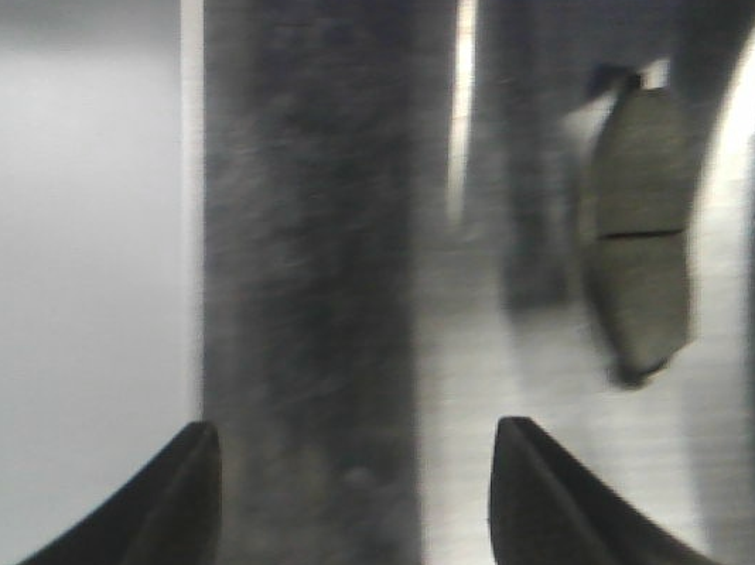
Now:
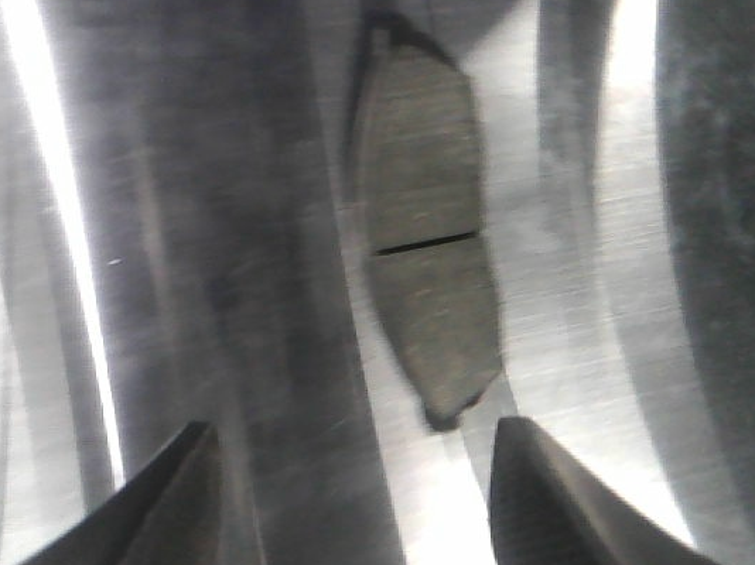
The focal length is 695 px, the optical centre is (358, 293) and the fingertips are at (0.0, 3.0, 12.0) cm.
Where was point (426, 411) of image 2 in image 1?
[620, 368]
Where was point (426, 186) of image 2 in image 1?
[648, 190]
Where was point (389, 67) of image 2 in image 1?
[627, 101]
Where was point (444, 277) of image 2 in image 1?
[656, 260]
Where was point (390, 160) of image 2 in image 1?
[622, 169]
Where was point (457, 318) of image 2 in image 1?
[663, 293]
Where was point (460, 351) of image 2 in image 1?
[663, 319]
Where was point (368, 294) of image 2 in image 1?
[579, 273]
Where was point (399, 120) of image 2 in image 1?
[632, 140]
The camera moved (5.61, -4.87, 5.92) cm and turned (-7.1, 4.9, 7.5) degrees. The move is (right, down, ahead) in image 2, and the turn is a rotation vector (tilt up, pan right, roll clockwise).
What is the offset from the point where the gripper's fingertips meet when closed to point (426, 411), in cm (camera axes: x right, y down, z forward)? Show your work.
Same point in image 1: (620, 368)
Lens distortion: small
With the camera's turn undone = (620, 368) rotated by (7.1, -4.9, -7.5) degrees = (555, 251)
Disparity in y = 251 - 411 = -160 px
Pixels from centre = 251 - 293 = -42 px
Depth = (focal length · move down - pixels from centre · move ahead) / disparity = (695 · (-4.87) - (-42) · 5.92) / (-160) = (-3384.65 - (-248.64)) / (-160) = -3136.01 / (-160) = 19.6 cm
Right of the camera = (x - centre x) · depth / focal length = (426 - 358) · 19.6 / 695 = 1.9 cm
Down from the camera = (y - centre y) · depth / focal length = (411 - 293) · 19.6 / 695 = 3.3 cm
From the fingertips = (right, down, depth) - fingertips = (1.9, 3.3, 19.6) - (0.0, 3.0, 12.0) = (1.9, 0.3, 7.6) cm
If I closed now, would that point be between the fingertips? no
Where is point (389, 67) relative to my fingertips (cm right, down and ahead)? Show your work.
Same point in image 1: (627, 101)
Lens distortion: small
With the camera's turn undone = (627, 101) rotated by (7.1, -4.9, -7.5) degrees = (538, -19)
Disparity in x = 538 - 389 = 149 px
Pixels from centre = 538 - 358 = 180 px
Depth = (focal length · move right - pixels from centre · move ahead) / disparity = (695 · 5.61 - 180 · 5.92) / 149 = (3898.95 - 1065.6) / 149 = 2833.35 / 149 = 19.0 cm
Right of the camera = (x - centre x) · depth / focal length = (389 - 358) · 19.0 / 695 = 0.8 cm
Down from the camera = (y - centre y) · depth / focal length = (67 - 293) · 19.0 / 695 = -6.2 cm
From the fingertips = (right, down, depth) - fingertips = (0.8, -6.2, 19.0) - (0.0, 3.0, 12.0) = (0.8, -9.2, 7.0) cm
If I closed now, would that point be between the fingertips? no
